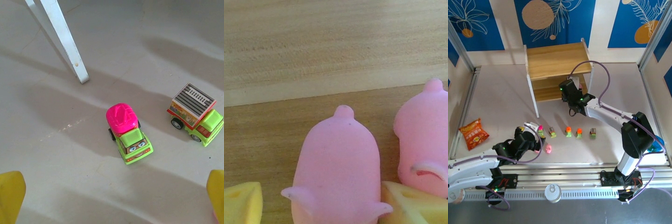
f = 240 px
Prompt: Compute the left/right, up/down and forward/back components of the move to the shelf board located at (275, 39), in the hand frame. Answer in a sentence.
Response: The fingertips need to go 2.5 centimetres left, 4.5 centimetres up and 6.9 centimetres forward.

